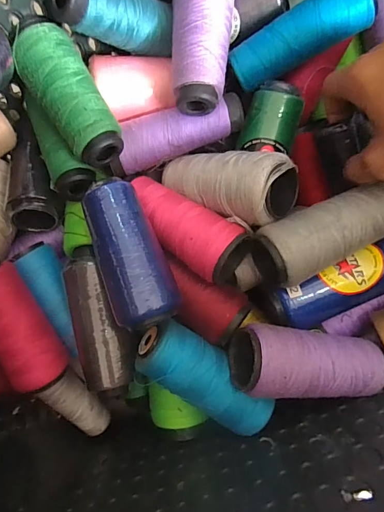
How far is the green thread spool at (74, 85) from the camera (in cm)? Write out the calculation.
Opposite edges: (23, 26), (116, 159)
True span: about 12.6 cm
Span in pixels = sqrt((116 - 23)^2 + (159 - 26)^2) = 162 px
Focal length: about 390 px
Distance from the camera = focal length * true span / span in pixels = 390 * 12.6 / 162 = 30.3 cm
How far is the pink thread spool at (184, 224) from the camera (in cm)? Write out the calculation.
Opposite edges: (131, 183), (251, 246)
True span: about 11.1 cm
Span in pixels = sqrt((251 - 131)^2 + (246 - 183)^2) = 136 px
Distance from the camera = focal length * true span / span in pixels = 390 * 11.1 / 136 = 31.8 cm
